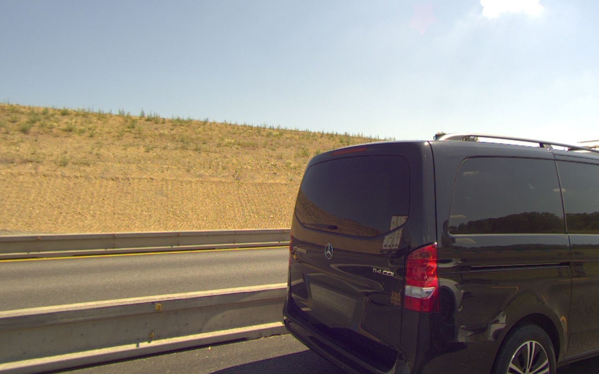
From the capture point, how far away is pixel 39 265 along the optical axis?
823 centimetres

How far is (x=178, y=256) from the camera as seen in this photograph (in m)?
9.44

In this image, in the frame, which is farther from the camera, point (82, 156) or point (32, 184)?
point (82, 156)

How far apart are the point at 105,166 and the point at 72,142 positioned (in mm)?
8685

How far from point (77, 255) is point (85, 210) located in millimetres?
23677

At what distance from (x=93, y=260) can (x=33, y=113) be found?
4271 cm

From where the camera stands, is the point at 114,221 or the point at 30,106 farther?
the point at 30,106

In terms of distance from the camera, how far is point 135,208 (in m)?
32.3

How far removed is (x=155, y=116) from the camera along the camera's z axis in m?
51.7

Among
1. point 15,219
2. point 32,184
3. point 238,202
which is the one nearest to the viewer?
point 238,202

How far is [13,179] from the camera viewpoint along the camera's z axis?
105 ft

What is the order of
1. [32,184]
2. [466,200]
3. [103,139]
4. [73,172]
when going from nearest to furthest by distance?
1. [466,200]
2. [32,184]
3. [73,172]
4. [103,139]

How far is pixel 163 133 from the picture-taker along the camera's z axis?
160ft

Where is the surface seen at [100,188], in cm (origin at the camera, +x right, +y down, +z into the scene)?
(-1565, 15, 3352)

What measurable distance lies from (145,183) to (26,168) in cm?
845

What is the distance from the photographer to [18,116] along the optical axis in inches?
1724

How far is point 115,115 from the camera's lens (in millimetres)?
49774

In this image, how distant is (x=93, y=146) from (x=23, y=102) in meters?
11.1

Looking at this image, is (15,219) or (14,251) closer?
(14,251)

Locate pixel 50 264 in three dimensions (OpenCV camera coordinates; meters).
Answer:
(-4.82, 1.45, 8.27)

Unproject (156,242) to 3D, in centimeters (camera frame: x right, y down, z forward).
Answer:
(-367, 138, 1076)

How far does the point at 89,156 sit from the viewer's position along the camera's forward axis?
134 feet

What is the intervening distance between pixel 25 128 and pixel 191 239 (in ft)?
130
